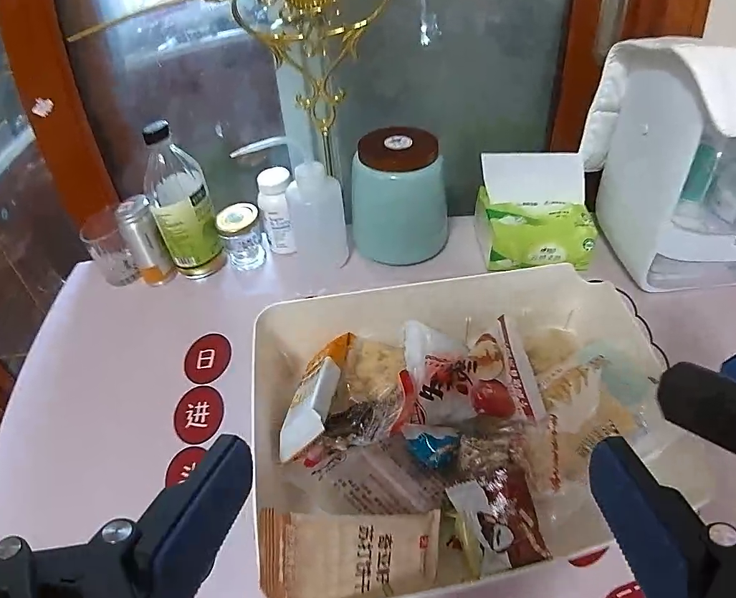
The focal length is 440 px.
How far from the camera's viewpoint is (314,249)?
492 mm

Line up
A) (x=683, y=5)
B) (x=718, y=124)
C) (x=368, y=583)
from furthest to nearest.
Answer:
(x=683, y=5), (x=718, y=124), (x=368, y=583)

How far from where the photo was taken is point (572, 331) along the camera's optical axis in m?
0.412

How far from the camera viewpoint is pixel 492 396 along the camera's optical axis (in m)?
0.309

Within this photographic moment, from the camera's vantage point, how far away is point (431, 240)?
490 mm

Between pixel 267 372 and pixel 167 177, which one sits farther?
pixel 167 177

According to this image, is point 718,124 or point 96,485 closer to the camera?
point 718,124

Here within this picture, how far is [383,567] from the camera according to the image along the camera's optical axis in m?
0.232

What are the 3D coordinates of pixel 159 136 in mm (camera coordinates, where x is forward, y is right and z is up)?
(404, -222, 170)

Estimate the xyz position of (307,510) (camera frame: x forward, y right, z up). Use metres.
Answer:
(0.311, -0.050, -0.162)

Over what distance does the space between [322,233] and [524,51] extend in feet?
1.050

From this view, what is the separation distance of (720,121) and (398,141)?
0.317 meters

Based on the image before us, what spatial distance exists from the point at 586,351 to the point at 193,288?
1.439 feet

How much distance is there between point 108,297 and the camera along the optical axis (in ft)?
1.699

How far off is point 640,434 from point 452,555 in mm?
164

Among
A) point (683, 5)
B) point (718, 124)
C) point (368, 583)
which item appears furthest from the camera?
point (683, 5)

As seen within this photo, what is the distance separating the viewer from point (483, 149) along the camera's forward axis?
1.768 ft

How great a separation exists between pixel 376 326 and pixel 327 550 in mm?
212

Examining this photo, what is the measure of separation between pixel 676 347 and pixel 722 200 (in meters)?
0.174

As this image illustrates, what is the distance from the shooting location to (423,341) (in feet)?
1.131

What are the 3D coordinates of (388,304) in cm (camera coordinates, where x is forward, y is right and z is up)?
(37.5, 1.7, -0.4)

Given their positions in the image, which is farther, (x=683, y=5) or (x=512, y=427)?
(x=683, y=5)

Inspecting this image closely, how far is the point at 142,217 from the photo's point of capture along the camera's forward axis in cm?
45.9
